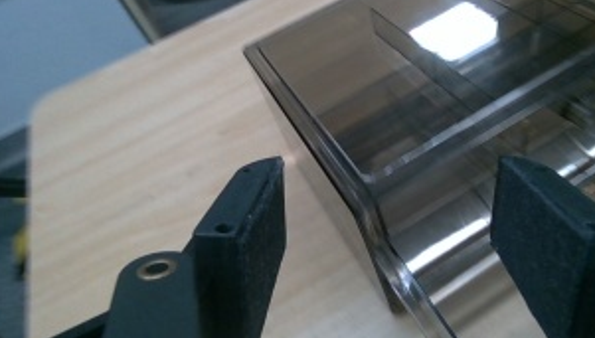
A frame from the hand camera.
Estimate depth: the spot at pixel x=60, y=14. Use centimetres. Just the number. 126.9
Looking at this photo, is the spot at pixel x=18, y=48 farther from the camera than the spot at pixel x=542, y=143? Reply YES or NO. YES
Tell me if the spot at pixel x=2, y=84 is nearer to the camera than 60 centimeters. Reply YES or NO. NO
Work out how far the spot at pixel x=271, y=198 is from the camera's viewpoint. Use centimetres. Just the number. 8.9
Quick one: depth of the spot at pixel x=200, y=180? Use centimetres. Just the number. 33.2
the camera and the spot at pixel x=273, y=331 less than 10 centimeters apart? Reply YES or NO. NO
